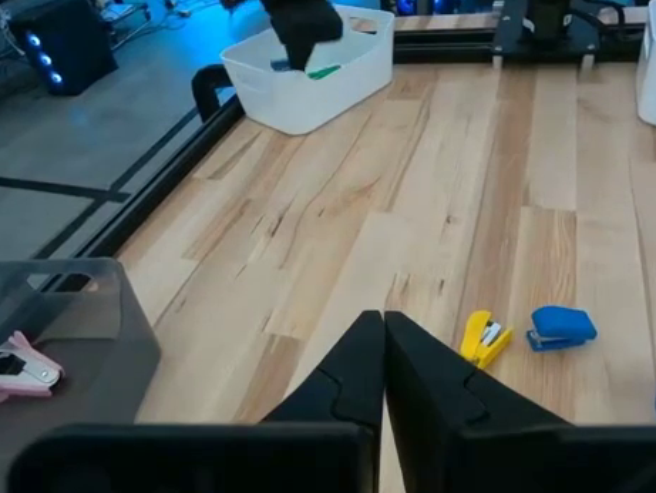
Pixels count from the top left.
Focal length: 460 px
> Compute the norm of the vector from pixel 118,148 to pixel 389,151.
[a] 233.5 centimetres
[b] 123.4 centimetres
a
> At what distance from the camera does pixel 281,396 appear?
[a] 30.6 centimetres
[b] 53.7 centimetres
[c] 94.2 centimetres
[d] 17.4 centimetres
a
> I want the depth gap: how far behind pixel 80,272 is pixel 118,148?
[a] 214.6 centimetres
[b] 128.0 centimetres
a
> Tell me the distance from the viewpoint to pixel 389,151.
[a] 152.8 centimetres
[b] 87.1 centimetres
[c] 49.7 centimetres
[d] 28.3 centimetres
c
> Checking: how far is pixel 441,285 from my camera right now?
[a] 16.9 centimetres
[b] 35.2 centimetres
b
